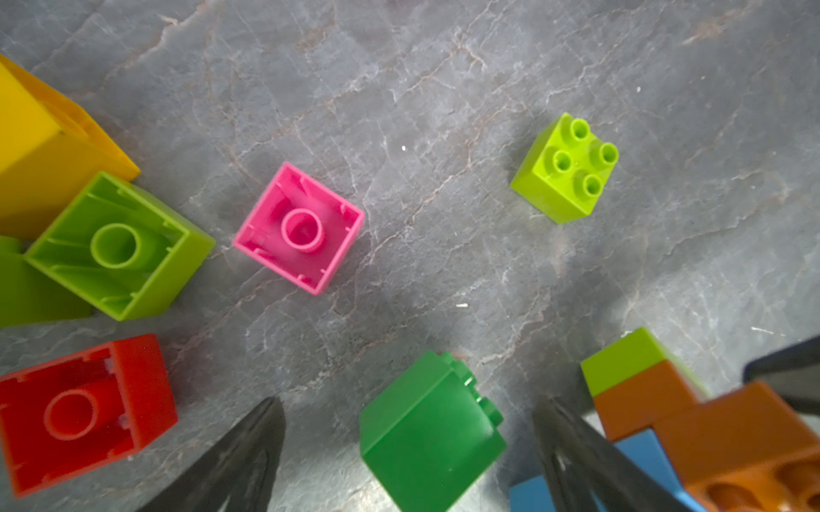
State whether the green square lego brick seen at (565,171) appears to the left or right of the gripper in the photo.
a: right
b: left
a
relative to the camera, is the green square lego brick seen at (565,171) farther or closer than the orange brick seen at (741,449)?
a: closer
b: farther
b
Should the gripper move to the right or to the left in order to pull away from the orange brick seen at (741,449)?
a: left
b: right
a
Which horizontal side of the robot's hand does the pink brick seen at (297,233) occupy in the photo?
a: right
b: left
b
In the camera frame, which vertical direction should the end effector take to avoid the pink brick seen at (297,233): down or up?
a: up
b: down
b
